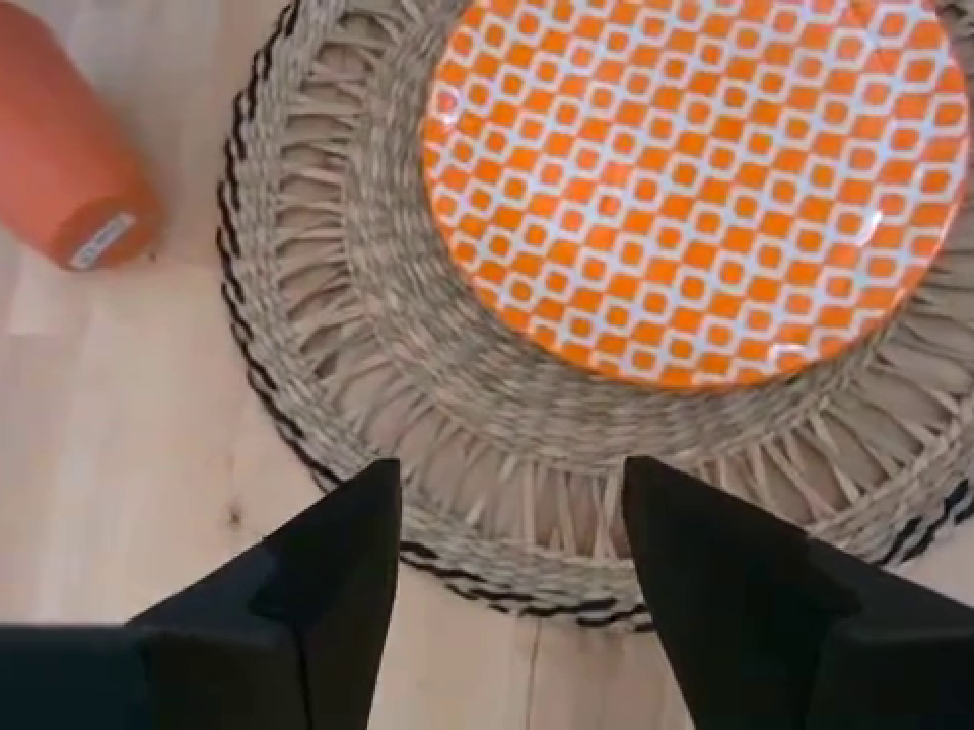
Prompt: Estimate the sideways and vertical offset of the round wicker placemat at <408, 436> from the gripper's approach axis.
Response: 3.0 cm left; 6.9 cm down

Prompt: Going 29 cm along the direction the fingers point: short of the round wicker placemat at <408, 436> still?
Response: no

